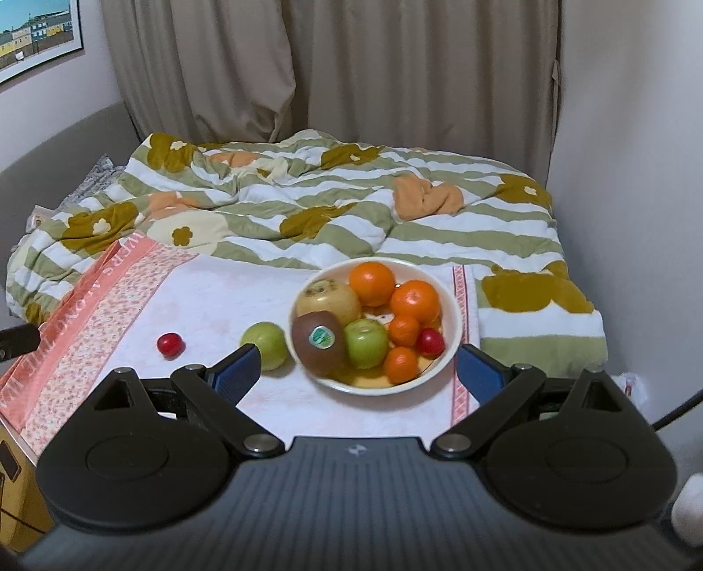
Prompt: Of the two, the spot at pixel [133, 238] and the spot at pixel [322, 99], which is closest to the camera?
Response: the spot at pixel [133, 238]

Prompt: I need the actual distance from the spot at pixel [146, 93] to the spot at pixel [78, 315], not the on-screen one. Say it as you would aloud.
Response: fifty-nine inches

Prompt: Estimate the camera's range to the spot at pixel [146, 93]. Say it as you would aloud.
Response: fifty-two inches

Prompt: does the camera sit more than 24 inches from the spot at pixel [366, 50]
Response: yes

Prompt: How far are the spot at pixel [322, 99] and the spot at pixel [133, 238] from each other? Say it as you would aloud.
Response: forty-two inches

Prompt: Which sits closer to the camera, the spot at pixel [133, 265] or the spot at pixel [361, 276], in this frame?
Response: the spot at pixel [361, 276]

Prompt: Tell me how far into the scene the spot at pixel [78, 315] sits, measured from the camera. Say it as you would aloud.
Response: sixteen inches

